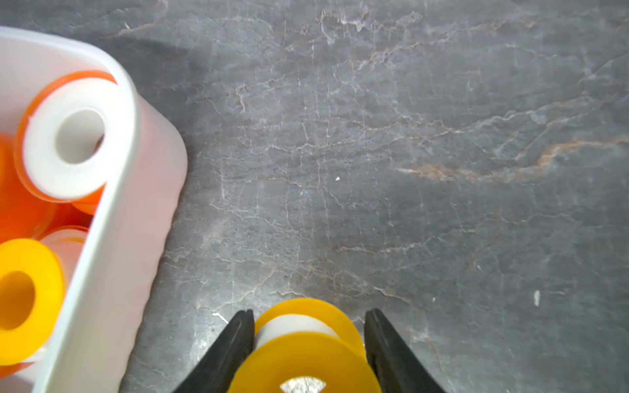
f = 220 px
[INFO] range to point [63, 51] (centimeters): 12.2
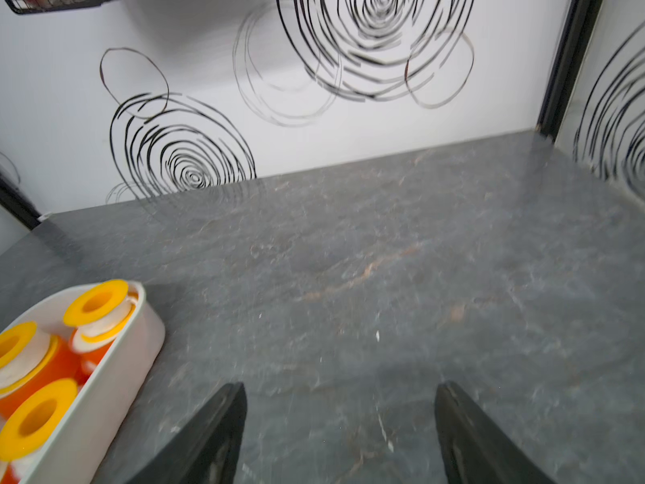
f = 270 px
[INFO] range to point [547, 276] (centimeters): 27.8
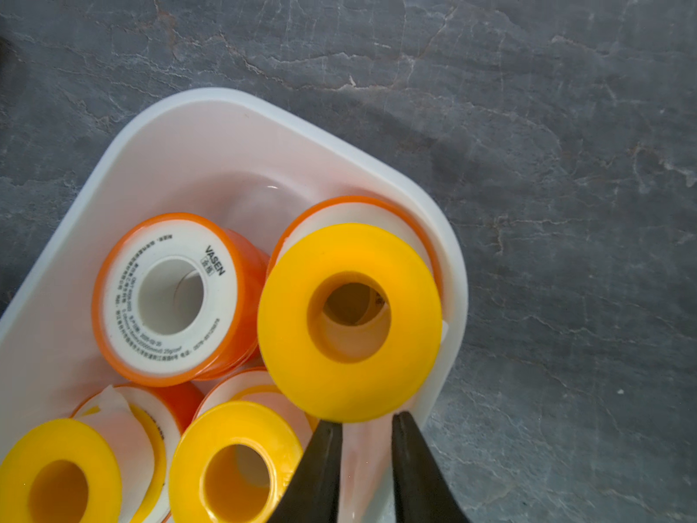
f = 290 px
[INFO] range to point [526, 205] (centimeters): 16.5
